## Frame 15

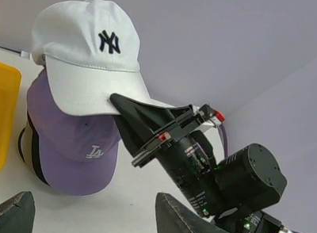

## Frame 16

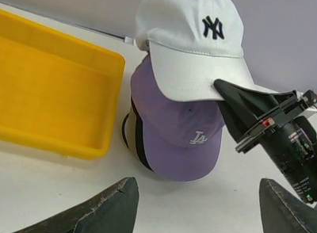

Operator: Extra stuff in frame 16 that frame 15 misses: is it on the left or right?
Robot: left
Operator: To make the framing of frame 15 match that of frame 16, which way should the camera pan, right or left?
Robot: left
